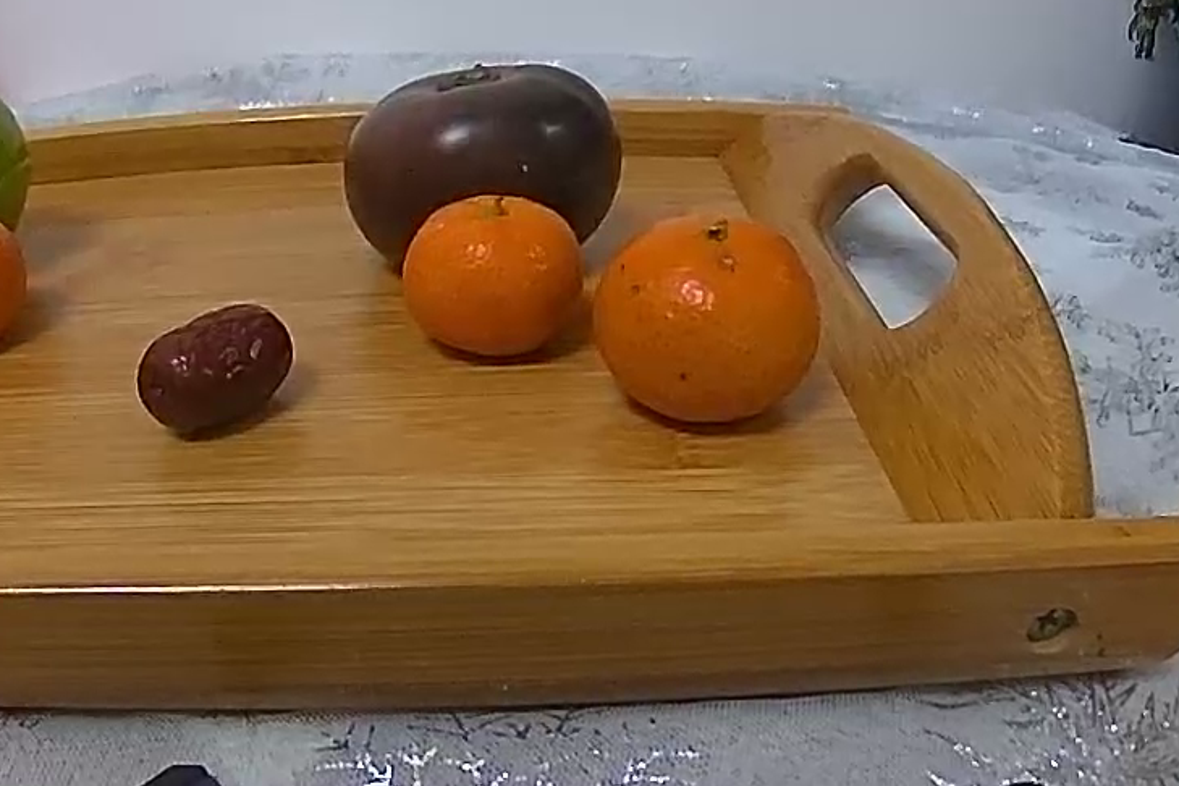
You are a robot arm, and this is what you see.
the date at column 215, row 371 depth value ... 217mm.
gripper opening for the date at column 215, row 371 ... 32mm.
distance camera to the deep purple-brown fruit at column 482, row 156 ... 263mm.
